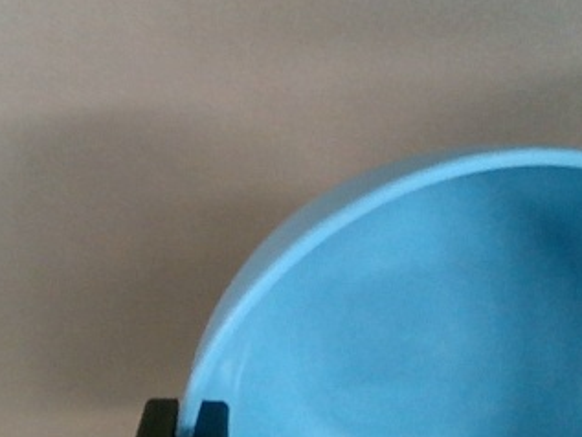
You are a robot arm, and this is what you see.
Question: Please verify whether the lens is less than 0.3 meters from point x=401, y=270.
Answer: yes

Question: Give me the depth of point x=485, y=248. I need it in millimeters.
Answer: 185

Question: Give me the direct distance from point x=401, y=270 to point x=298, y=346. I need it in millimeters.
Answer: 33

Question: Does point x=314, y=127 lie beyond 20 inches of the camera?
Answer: no

